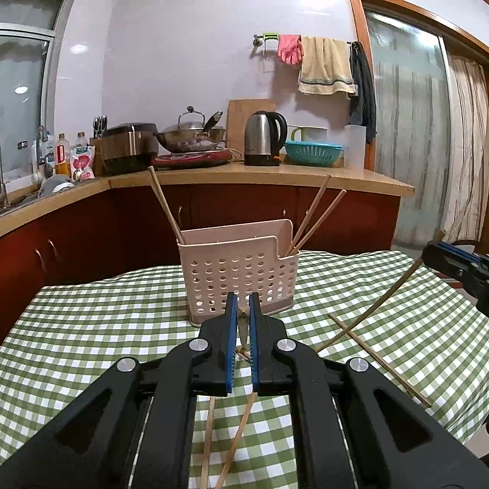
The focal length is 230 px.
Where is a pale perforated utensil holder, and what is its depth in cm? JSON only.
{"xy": [238, 258], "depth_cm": 32.3}
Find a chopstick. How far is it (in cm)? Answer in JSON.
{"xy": [323, 187], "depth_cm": 36.9}
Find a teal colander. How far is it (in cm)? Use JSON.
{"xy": [302, 153], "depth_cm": 93.0}
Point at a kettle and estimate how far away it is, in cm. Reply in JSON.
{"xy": [265, 140], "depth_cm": 85.4}
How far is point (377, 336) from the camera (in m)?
0.313
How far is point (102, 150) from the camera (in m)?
0.867
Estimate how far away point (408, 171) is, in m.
1.243
